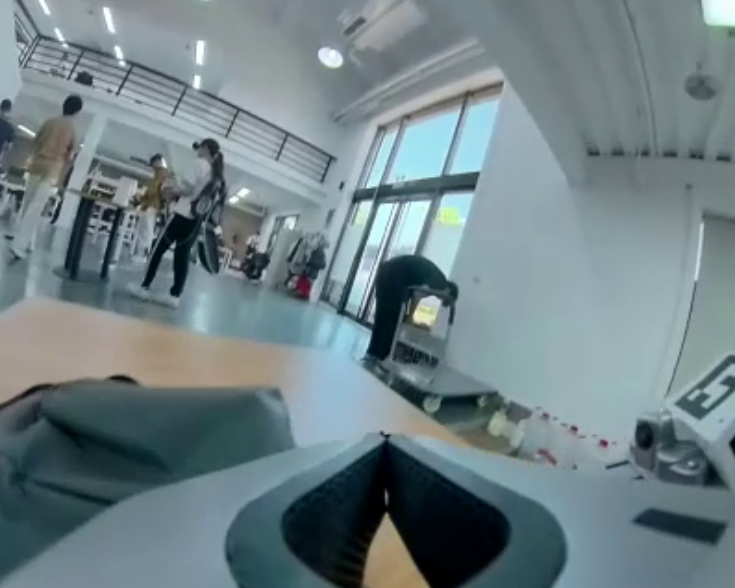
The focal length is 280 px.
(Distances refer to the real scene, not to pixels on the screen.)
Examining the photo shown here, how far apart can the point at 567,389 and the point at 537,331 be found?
0.590 meters

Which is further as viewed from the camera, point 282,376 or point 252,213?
point 252,213

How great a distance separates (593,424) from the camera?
1.749 meters

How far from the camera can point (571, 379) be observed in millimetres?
2000

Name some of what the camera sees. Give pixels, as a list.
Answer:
- bag (73, 450)

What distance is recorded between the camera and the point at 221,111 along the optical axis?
500.6 centimetres

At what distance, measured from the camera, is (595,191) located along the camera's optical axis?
2099 millimetres

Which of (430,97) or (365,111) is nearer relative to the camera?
(430,97)

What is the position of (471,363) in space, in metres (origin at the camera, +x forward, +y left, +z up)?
(2.821, -1.106, -0.749)

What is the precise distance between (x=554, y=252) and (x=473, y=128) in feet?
8.762

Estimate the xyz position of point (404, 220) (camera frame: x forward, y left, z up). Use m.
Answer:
(4.647, -0.627, 1.255)

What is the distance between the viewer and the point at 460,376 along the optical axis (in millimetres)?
2619

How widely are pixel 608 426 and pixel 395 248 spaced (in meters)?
3.812

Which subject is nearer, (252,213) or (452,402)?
(452,402)

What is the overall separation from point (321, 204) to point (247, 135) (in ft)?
7.688

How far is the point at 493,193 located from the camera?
3.029 m

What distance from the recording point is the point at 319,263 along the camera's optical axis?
5896mm

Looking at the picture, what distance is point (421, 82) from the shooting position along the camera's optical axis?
4.494m
